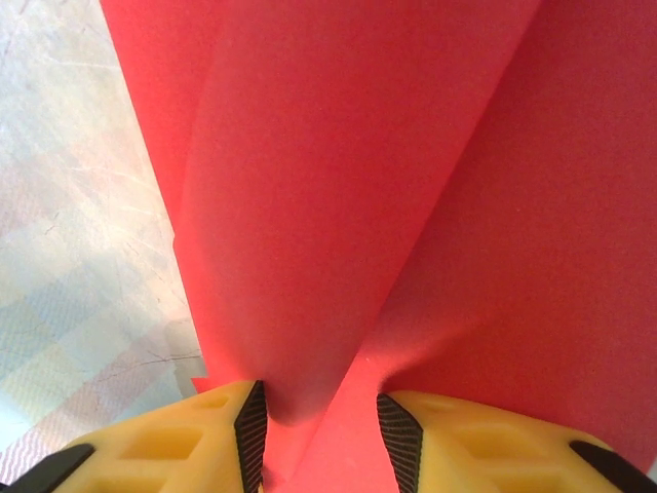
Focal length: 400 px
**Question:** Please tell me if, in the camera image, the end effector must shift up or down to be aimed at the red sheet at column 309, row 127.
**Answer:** up

